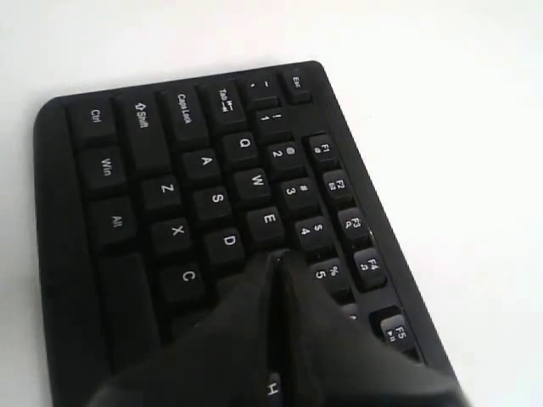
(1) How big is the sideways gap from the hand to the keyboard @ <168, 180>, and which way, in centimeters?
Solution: 4.4 to the left
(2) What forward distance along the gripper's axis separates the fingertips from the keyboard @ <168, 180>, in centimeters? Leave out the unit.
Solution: 6.4
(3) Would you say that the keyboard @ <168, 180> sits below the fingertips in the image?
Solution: no
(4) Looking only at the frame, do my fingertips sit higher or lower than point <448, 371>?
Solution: higher
